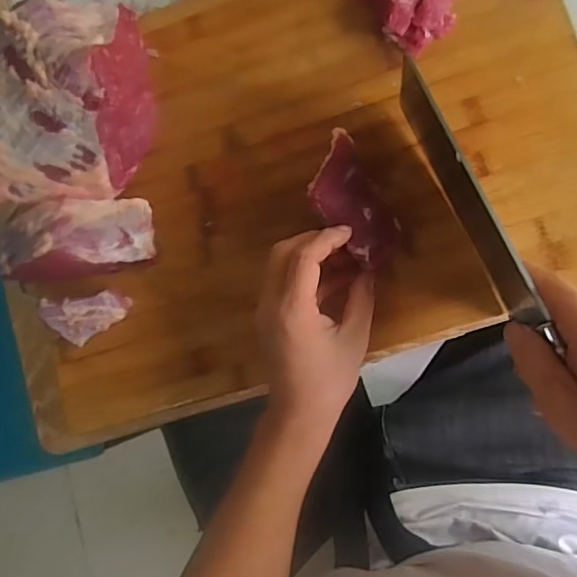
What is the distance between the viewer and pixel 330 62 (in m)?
0.461

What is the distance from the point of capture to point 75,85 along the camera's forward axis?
0.447 meters

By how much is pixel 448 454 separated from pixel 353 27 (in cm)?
39.4

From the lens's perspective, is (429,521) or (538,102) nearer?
(538,102)

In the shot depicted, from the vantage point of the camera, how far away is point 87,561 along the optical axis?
1.358 metres

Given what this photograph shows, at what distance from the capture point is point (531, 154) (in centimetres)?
41.6

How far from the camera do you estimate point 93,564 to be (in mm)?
1360

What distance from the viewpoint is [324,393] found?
0.376 m

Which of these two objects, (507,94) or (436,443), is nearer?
(507,94)

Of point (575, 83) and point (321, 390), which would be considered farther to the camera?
point (575, 83)

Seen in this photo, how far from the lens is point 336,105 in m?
0.456

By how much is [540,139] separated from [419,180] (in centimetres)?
9.8

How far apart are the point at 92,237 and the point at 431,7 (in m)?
0.325

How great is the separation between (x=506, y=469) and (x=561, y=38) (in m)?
0.371

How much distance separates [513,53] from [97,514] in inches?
52.59

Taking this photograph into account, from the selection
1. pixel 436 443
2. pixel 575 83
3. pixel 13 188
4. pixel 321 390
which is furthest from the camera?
pixel 436 443

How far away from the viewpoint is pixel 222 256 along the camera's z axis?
17.96 inches

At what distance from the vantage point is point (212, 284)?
0.461 m

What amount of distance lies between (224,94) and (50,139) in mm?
147

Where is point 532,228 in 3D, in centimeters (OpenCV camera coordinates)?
(18.9, -4.7, 41.4)

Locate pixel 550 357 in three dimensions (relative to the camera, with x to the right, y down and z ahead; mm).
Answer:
(145, 38, 297)

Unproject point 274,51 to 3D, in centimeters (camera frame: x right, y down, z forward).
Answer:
(-1.2, -20.7, 47.3)

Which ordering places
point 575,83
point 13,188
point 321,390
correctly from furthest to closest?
1. point 13,188
2. point 575,83
3. point 321,390
